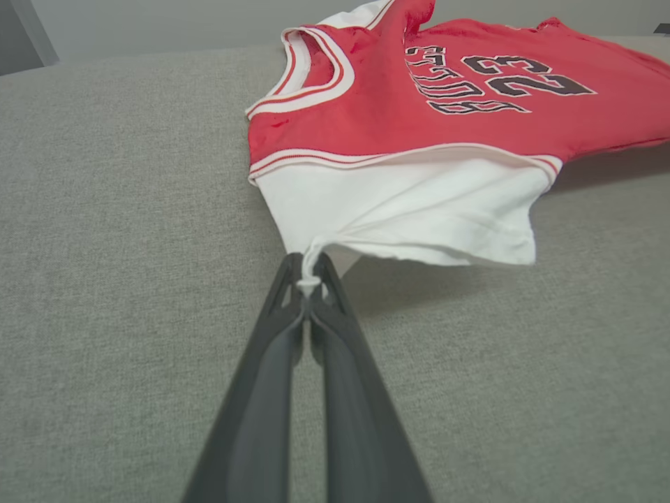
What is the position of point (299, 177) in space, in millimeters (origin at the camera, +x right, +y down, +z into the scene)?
(-20, -41, 184)

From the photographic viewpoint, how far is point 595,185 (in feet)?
0.797

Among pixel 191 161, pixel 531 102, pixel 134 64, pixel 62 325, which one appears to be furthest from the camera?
pixel 134 64

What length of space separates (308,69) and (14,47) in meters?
1.371

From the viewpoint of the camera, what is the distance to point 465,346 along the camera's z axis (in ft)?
0.575

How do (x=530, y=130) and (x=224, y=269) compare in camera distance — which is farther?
(x=530, y=130)

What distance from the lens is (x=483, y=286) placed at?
7.56 inches

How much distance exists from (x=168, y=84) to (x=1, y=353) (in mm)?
234

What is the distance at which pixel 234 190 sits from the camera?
208 mm

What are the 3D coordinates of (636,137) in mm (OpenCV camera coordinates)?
(193, -73, 232)

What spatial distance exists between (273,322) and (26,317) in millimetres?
160

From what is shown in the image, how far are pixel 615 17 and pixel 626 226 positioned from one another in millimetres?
718

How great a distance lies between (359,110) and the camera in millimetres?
234

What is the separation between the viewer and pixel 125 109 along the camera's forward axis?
24.6 cm

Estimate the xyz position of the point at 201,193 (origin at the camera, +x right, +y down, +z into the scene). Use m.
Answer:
(-0.083, -0.036, 0.203)

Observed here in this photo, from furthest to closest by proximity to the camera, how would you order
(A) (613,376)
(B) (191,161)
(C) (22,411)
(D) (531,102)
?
(D) (531,102) → (B) (191,161) → (A) (613,376) → (C) (22,411)

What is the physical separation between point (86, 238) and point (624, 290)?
11.97 inches

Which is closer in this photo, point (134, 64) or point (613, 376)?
point (613, 376)

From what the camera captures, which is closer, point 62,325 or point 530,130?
point 62,325

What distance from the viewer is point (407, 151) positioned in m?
0.192

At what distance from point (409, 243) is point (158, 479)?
13.8cm

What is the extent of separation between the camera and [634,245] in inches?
8.65

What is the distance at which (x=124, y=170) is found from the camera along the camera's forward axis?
20.8cm
